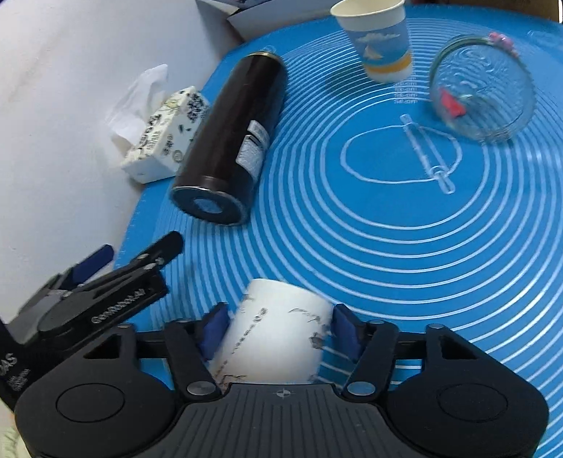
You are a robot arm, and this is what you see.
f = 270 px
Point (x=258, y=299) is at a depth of 12.0 cm.
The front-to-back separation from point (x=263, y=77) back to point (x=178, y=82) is 16.3 cm.
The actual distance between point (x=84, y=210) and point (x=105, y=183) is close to 5.1 cm.
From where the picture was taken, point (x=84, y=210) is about 30.5 cm away.
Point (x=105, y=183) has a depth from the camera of 33.0 cm.
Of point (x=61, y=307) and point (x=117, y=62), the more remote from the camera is point (x=117, y=62).
